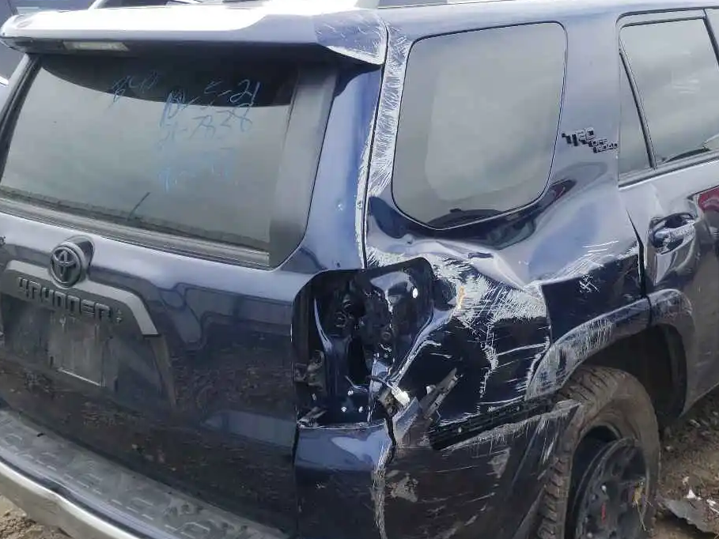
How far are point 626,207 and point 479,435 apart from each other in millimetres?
935

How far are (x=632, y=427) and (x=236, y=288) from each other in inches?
56.4

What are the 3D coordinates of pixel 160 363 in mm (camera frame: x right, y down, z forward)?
(-483, 229, 2409)

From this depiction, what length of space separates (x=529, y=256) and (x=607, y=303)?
347 millimetres

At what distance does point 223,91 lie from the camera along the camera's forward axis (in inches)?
97.1

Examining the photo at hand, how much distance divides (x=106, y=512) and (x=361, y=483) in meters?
0.76

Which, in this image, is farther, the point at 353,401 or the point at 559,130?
the point at 559,130

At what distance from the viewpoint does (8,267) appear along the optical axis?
279cm

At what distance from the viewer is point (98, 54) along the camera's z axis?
9.20 feet

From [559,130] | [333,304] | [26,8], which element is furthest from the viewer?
[26,8]

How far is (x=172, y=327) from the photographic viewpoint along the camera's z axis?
93.1 inches

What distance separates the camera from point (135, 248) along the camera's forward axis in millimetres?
2479

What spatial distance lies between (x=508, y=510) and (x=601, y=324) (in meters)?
0.59

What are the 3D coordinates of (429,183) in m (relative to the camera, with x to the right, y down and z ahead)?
(0.17, -0.20, 2.37)

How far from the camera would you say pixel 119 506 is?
2.55m

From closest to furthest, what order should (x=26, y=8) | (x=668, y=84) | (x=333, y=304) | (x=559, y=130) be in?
(x=333, y=304) → (x=559, y=130) → (x=668, y=84) → (x=26, y=8)

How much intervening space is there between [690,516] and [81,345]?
2.32 m

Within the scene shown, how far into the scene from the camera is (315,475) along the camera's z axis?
2.20m

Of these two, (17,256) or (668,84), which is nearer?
(17,256)

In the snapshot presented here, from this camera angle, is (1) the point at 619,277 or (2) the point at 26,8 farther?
(2) the point at 26,8

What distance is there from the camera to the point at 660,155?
3.15m

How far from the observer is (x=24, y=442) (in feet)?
9.62

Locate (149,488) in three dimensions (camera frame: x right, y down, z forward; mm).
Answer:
(-554, 580, 2593)
